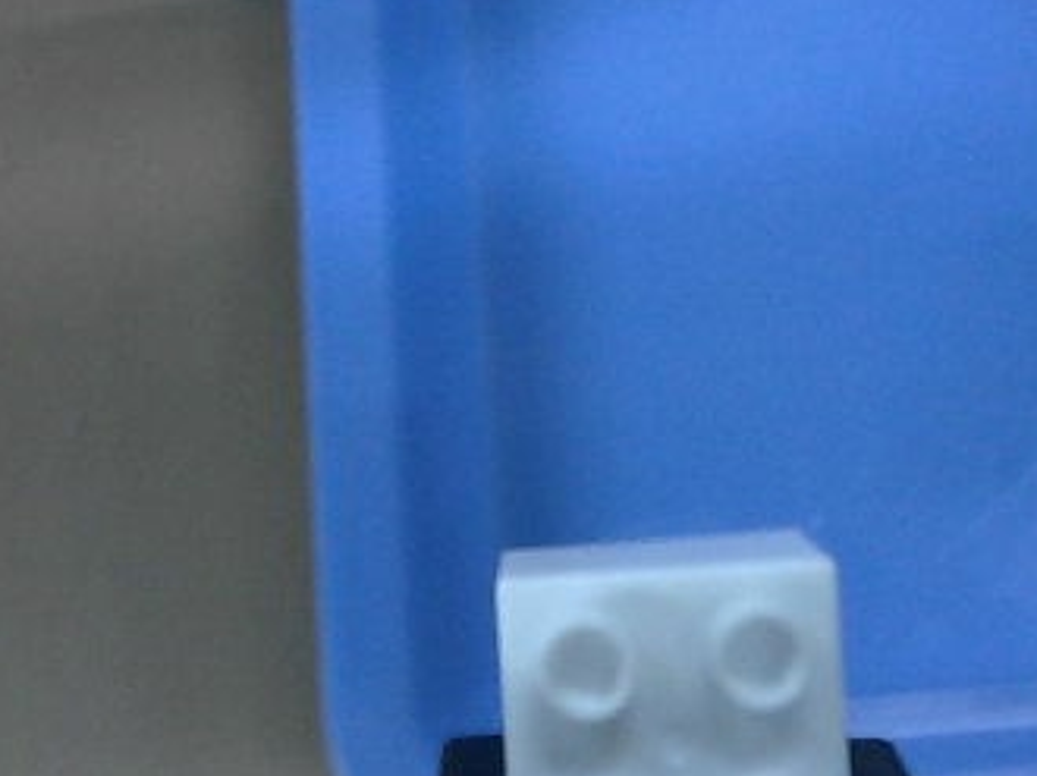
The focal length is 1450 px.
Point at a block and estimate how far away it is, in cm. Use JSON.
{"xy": [674, 680], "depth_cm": 13.5}
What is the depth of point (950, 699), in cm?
23.1
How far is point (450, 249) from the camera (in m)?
0.241
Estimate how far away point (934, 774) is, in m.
0.230
